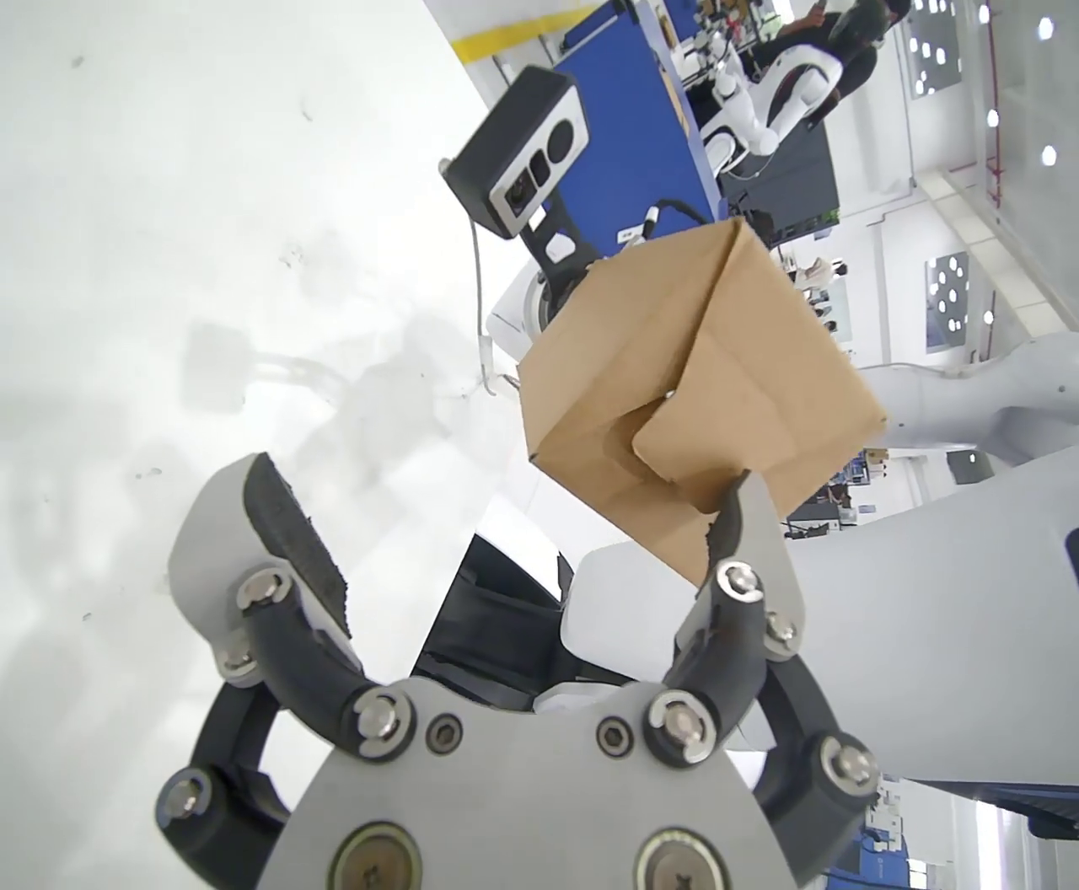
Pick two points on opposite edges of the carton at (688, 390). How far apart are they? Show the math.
Real size ≈ 8.4 cm
Endpoints: (567, 487), (805, 299)
Size in pixels = √((805 - 567)² + (487 - 299)²) = 303 px
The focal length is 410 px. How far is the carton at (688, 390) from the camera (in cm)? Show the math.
Distance from the camera = focal length × real size / size in pixels = 410 × 8.4 / 303 = 11.4 cm
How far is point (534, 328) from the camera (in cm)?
29.1
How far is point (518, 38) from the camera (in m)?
2.028
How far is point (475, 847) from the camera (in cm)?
4.8
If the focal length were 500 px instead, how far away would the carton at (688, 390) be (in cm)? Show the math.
Distance from the camera = focal length × real size / size in pixels = 500 × 8.4 / 303 = 13.9 cm
